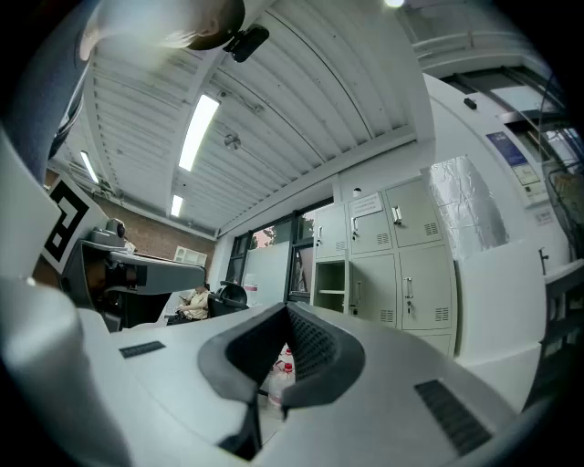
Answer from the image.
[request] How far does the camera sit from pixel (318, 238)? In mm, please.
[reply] 1118 mm
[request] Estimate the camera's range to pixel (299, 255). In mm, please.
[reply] 2267 mm
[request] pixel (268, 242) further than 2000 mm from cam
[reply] Yes
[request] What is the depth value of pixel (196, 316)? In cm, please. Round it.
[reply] 151 cm
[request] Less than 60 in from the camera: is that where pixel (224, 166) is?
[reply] No
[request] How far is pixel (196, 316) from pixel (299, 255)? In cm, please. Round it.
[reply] 178 cm
